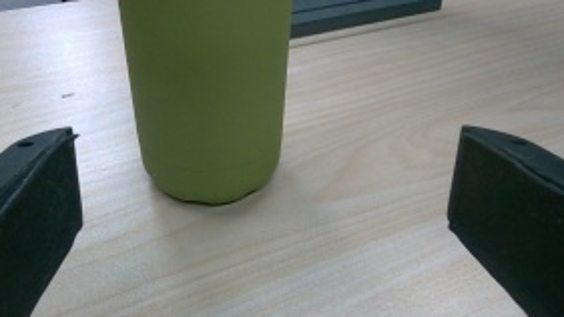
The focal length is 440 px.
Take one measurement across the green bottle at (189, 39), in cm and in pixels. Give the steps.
Real size ≈ 6.5 cm
Opposite edges: (125, 39), (288, 39)
Apparent size = 288 − 125 = 163 px
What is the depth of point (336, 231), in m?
0.190
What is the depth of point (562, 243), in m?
0.068
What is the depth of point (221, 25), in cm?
15.7
